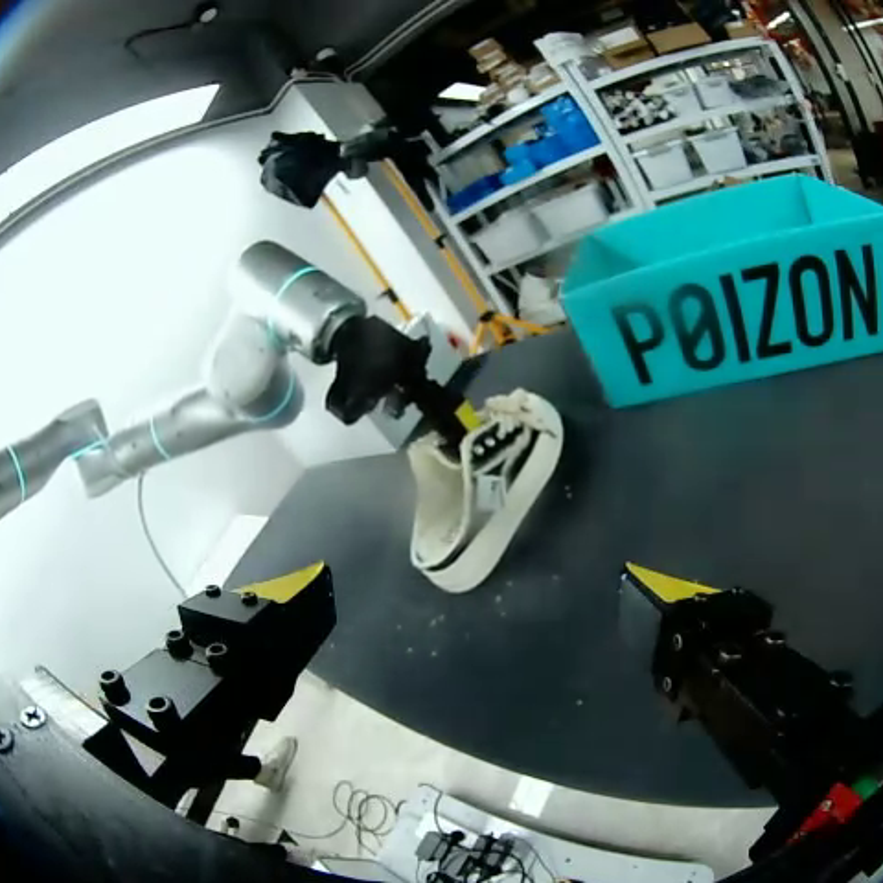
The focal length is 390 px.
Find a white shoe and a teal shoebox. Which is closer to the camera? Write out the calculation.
White shoe: pixel (473, 501), depth ≈ 36.2 cm
Teal shoebox: pixel (768, 276), depth ≈ 26.7 cm
Comparison: 26.7 < 36.2
Answer: teal shoebox
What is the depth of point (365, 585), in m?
0.45
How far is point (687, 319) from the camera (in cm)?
33.6
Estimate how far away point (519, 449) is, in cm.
40.7
